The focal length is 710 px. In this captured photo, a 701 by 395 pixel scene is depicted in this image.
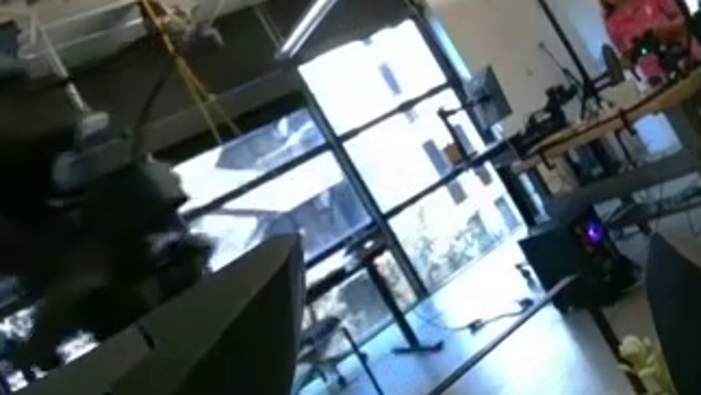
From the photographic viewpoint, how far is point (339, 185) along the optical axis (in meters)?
4.182

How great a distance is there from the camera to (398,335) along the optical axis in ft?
13.575

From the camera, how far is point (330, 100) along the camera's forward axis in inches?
169.82

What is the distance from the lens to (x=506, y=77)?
14.304 feet

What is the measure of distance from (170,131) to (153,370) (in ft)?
13.353

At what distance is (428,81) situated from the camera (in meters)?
4.425

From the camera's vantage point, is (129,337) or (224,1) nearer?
(129,337)

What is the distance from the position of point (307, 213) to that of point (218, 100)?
0.847 meters

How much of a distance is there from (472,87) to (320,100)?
0.940 m

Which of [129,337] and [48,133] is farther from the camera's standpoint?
[48,133]

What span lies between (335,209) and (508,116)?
47.83 inches

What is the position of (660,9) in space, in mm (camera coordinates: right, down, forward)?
(1335, -806, 2870)

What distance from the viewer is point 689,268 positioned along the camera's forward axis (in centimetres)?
8.9

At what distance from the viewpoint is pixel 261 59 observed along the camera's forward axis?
4.310 meters

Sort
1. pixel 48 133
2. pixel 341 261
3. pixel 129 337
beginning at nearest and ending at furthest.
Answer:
pixel 129 337
pixel 48 133
pixel 341 261

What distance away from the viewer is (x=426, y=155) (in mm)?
4342

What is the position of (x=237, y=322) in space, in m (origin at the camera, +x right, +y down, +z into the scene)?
(-0.012, 0.014, 0.081)

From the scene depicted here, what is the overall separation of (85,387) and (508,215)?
4450 mm

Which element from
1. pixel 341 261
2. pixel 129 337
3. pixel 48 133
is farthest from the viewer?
pixel 341 261

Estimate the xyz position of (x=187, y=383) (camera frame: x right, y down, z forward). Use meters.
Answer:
(-0.015, 0.017, 0.070)

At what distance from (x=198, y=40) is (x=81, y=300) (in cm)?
396.5

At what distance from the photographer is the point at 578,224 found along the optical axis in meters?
3.295

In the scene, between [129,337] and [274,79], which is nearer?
[129,337]
